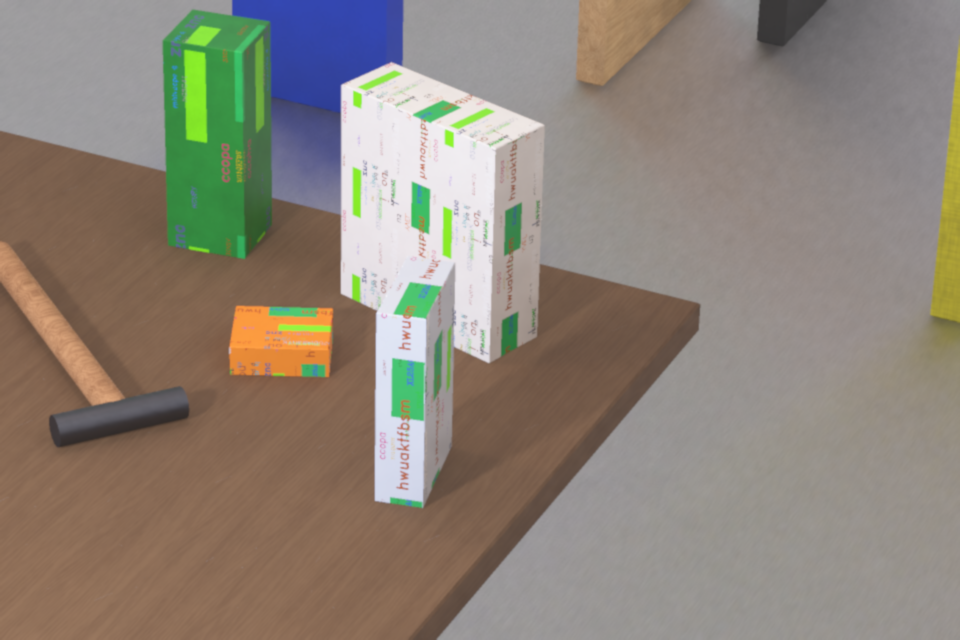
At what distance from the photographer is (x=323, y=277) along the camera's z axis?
9.385ft

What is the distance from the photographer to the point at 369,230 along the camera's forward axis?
277.9cm

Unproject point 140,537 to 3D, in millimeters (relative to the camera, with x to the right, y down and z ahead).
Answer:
(-260, 166, 2499)

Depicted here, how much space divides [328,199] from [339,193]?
26 millimetres

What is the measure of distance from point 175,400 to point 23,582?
25.0 cm

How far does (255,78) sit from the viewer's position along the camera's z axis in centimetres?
283.0

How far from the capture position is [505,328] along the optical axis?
107.79 inches

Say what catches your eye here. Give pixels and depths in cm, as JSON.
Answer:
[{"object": "box", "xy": [443, 201], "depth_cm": 270.3}]

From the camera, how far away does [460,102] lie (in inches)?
106.70

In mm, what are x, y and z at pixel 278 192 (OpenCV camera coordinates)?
(-304, -193, 4931)

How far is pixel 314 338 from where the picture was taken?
106.83 inches

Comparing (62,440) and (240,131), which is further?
(240,131)

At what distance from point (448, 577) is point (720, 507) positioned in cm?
177.3

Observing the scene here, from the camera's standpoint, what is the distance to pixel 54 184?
3.00 m

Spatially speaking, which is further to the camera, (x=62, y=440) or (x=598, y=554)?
(x=598, y=554)

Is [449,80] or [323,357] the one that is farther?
[449,80]

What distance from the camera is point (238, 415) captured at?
2.66 m

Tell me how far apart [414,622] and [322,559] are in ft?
0.35
